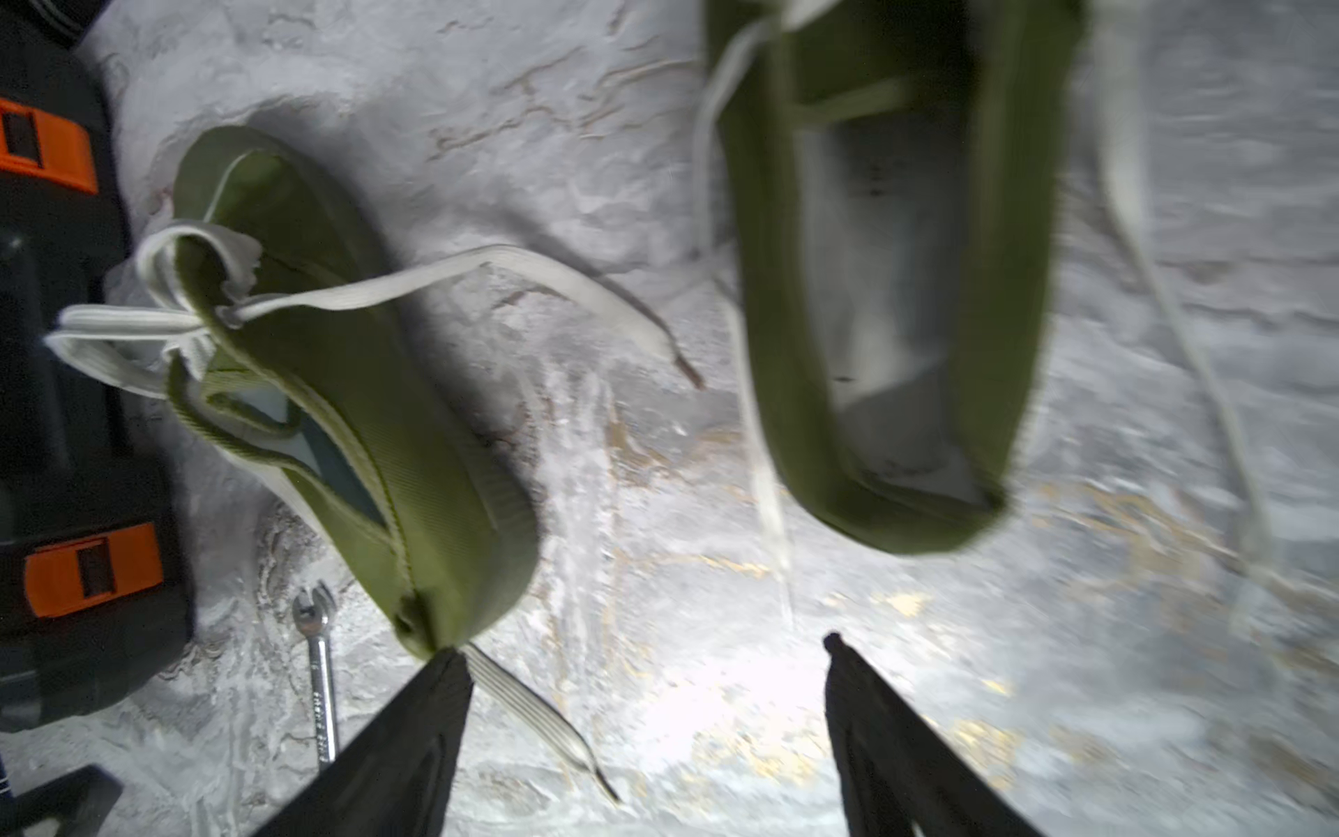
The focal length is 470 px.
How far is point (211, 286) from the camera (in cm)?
15.5
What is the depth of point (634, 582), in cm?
21.4
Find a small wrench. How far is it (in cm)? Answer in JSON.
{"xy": [314, 602], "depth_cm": 26.9}
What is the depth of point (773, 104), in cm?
11.1
